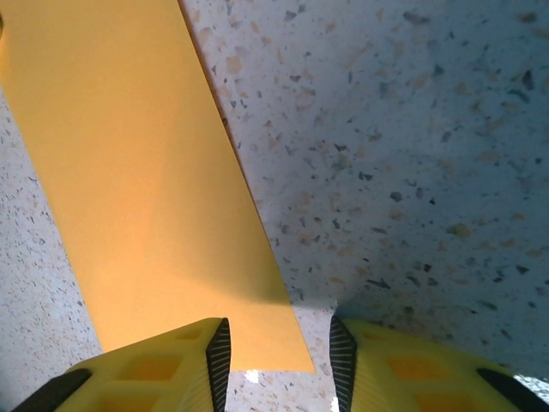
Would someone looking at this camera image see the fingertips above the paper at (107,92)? no
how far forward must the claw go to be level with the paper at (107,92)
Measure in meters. roughly 0.042 meters
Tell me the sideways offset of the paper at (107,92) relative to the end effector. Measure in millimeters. 55 millimeters left
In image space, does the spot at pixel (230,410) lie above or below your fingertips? below
